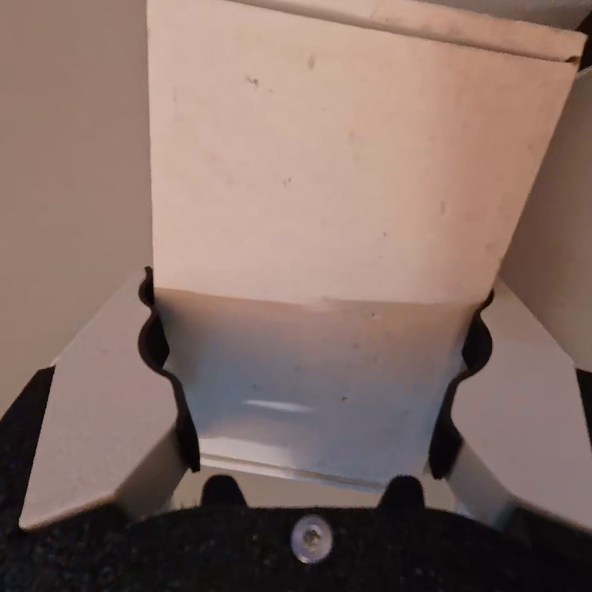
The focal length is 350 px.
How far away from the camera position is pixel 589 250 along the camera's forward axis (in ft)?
0.476

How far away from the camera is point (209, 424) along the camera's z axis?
0.134 meters

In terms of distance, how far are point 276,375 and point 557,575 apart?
8.7cm

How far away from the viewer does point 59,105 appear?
17.4 cm

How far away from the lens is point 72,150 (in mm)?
179

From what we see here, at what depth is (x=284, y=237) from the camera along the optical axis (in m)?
0.102

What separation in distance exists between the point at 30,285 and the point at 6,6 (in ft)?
0.434

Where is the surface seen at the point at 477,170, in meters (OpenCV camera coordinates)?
(0.048, -0.033, 0.089)

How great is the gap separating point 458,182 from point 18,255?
0.225m

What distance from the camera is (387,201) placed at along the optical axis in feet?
0.310

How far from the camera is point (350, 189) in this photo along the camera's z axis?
0.094m

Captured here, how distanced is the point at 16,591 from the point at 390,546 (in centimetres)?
5.2

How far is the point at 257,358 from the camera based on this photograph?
12.0 centimetres

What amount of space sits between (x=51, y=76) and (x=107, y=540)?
0.661 ft

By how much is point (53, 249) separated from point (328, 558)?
0.210 meters

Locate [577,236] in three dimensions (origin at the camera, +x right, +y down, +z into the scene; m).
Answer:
(0.122, -0.026, 0.145)

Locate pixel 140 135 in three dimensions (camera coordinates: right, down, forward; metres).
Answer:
(-0.072, -0.076, 0.171)

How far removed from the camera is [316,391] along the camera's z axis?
123 millimetres
